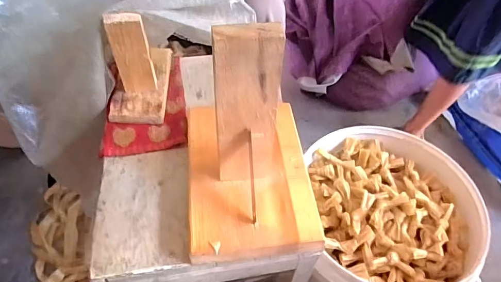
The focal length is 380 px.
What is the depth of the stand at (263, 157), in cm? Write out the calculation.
Edges: (240, 24), (257, 258)
Real size ≈ 22.9 cm
Size in the image = √((257 - 240)² + (258 - 24)²) = 235 px
Depth = focal length × real size / size in the image = 380 × 22.9 / 235 = 37.0 cm
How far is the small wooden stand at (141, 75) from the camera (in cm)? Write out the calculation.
Edges: (136, 13), (142, 123)
Real size ≈ 14.7 cm
Size in the image = √((142 - 136)² + (123 - 13)²) = 110 px
Depth = focal length × real size / size in the image = 380 × 14.7 / 110 = 50.8 cm
